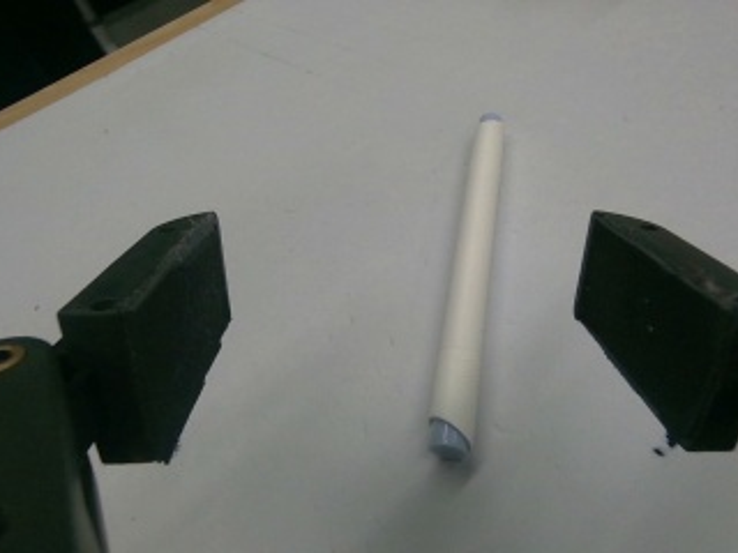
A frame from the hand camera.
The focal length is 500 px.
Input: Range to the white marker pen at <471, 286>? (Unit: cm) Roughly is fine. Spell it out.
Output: seventeen centimetres
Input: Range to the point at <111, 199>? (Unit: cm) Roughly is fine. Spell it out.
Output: twenty-six centimetres
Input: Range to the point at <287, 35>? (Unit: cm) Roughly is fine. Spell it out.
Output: thirty-four centimetres
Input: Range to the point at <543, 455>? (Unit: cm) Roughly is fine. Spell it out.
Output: thirteen centimetres
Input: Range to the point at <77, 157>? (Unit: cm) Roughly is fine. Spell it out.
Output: thirty centimetres
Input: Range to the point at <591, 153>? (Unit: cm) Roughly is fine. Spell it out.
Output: twenty centimetres
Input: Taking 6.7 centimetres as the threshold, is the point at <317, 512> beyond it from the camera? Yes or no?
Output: yes
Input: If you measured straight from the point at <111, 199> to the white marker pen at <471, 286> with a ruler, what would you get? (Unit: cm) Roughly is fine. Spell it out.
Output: twenty centimetres
